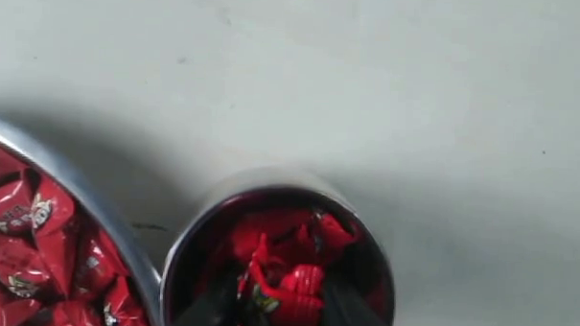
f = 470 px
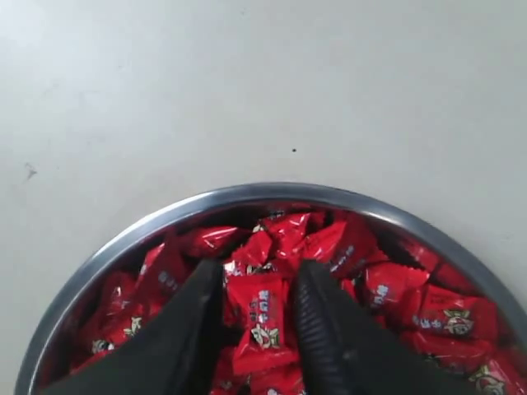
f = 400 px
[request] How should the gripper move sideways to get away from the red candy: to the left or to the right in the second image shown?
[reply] left
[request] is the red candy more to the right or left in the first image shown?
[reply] left
